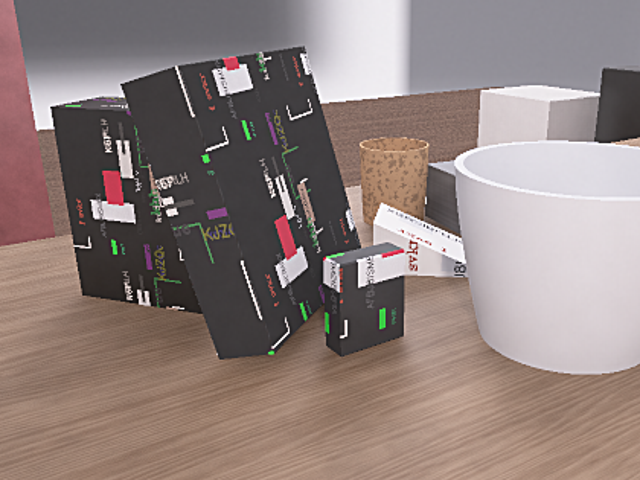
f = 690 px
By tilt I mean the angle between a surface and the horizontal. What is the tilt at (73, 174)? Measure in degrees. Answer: 90
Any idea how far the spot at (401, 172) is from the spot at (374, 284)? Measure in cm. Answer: 20.3
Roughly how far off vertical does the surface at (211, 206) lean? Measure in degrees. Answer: 0
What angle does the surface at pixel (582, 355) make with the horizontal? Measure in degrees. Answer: 76
